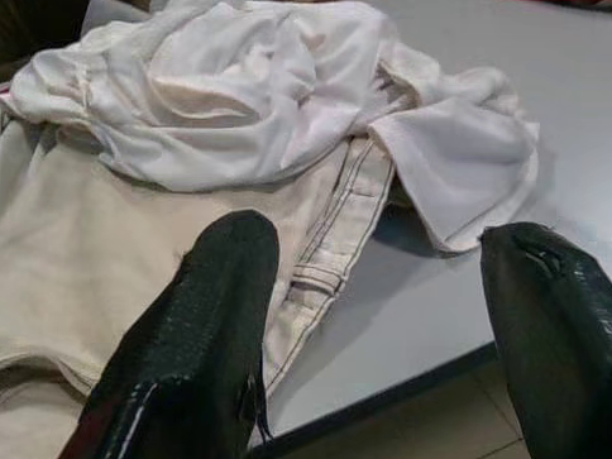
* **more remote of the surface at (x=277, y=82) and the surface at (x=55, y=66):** the surface at (x=55, y=66)
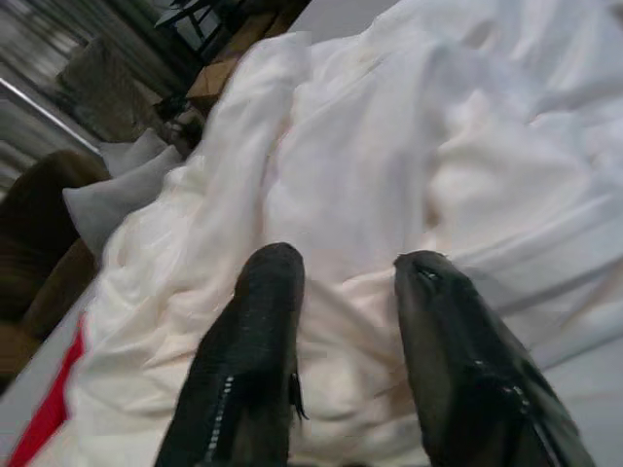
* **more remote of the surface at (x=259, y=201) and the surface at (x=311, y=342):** the surface at (x=259, y=201)
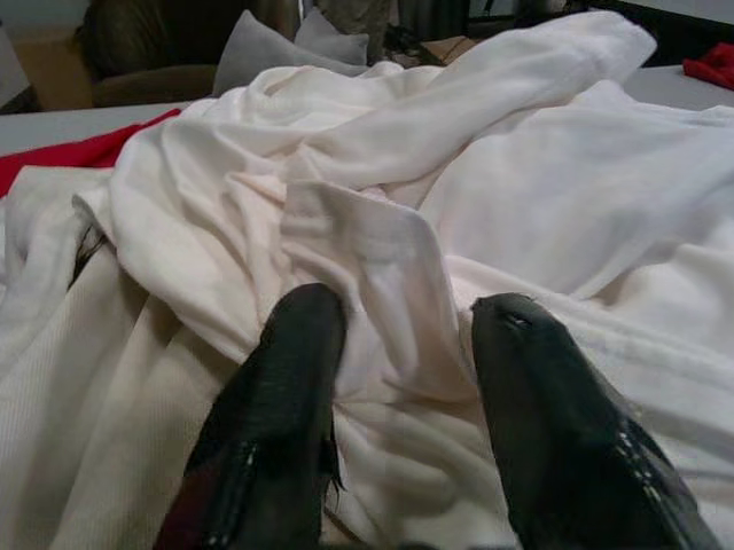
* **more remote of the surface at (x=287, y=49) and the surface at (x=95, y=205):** the surface at (x=287, y=49)
